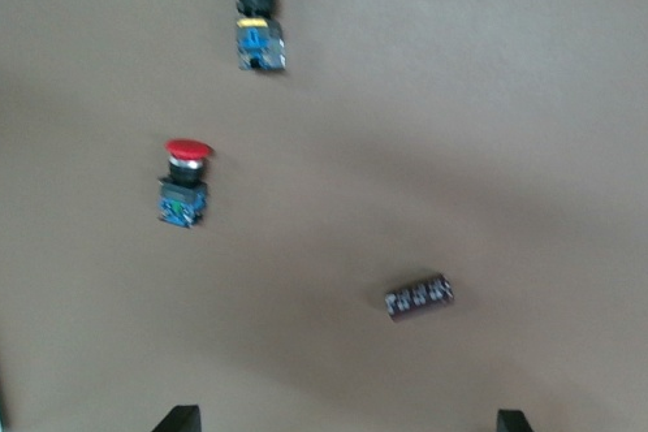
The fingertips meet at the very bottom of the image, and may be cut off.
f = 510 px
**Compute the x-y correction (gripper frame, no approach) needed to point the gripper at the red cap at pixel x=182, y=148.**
0.173 m left / 0.107 m up

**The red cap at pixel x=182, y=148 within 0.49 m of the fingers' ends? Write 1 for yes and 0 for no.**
1

